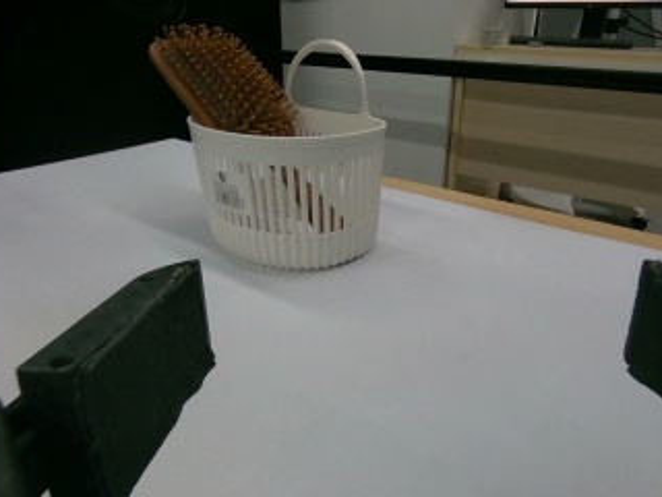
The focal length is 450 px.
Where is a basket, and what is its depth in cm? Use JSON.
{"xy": [290, 185], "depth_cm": 30.3}
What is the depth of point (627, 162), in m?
1.282
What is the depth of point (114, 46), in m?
0.978
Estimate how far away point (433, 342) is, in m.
0.264
